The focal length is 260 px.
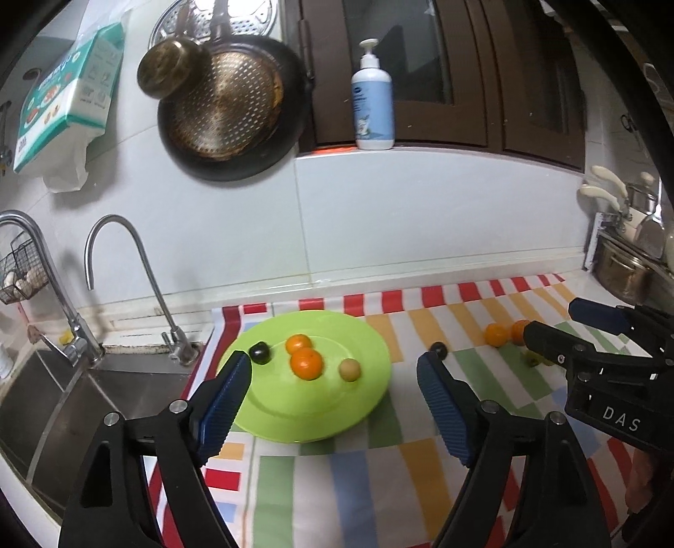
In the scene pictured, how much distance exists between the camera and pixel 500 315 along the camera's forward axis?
14.50 inches

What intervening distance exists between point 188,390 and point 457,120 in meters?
0.62

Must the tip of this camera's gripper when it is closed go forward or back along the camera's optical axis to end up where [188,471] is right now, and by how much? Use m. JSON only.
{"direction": "back", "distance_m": 0.085}

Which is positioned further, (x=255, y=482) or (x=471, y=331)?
(x=471, y=331)

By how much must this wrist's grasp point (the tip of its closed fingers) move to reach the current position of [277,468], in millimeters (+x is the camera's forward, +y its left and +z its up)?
(72, 55, -143)

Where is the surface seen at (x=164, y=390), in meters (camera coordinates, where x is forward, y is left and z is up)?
(0.314, 0.262, -0.161)

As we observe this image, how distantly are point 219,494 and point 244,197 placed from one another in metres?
0.38

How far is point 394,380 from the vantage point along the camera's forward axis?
29.1 cm

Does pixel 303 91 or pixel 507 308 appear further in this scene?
pixel 507 308

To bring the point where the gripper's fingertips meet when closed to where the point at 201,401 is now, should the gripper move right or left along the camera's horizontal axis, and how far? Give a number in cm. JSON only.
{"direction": "left", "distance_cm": 4.6}

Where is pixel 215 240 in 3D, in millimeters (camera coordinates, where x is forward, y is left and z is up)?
(379, 189, 72)

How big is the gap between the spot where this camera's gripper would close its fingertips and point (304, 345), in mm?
203

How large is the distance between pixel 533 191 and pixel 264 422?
1.927 feet

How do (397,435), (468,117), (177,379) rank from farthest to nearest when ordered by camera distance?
(468,117), (177,379), (397,435)

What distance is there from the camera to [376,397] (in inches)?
9.98

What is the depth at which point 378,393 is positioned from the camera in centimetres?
25.8

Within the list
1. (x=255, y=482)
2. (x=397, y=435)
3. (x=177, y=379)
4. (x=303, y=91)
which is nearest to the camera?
(x=255, y=482)

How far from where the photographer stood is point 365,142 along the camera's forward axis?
1.127ft

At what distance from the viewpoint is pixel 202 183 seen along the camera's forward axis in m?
0.33

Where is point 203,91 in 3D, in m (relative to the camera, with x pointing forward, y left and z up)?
(0.228, 0.165, 0.247)

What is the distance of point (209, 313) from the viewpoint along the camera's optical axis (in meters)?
0.42

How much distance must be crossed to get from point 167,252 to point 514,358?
0.57m

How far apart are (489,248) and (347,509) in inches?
18.54

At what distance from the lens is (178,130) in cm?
25.2

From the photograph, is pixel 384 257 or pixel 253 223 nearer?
pixel 253 223

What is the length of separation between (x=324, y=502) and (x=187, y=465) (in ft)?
0.63

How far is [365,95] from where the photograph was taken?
29.7 centimetres
